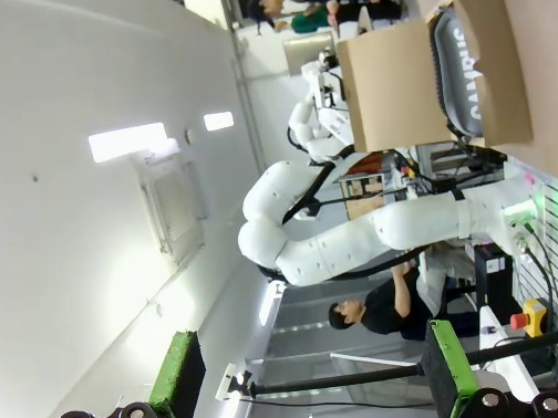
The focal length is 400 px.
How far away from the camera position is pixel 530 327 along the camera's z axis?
799 millimetres

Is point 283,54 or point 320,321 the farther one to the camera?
point 283,54

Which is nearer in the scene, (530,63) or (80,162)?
(530,63)

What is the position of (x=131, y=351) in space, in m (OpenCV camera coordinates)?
(-0.887, 0.837, 2.197)

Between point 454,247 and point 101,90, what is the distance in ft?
8.62

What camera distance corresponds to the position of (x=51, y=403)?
1506mm

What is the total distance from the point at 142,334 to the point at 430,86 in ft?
7.31

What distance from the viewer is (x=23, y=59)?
1.74 meters

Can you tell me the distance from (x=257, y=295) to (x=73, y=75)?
3317 millimetres

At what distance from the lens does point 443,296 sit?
9.136ft

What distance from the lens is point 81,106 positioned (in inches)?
87.39

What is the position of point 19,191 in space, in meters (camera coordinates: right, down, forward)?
(-1.229, -0.098, 1.642)

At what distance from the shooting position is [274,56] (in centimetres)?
601.9

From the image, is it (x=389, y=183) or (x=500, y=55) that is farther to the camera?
(x=389, y=183)

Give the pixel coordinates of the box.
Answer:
[421, 70]

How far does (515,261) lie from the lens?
3.287 ft

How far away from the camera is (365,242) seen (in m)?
0.91

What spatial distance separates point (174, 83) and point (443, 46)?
11.152 feet
